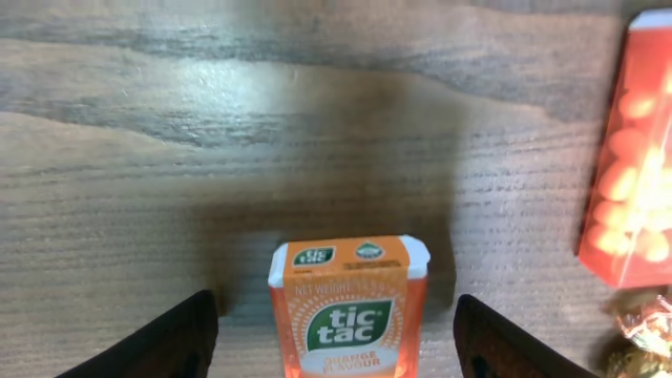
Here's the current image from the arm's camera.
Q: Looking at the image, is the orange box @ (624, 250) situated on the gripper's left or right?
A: Right.
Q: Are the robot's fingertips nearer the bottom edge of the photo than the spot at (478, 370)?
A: No.
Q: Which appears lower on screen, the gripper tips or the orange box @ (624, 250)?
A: The gripper tips.
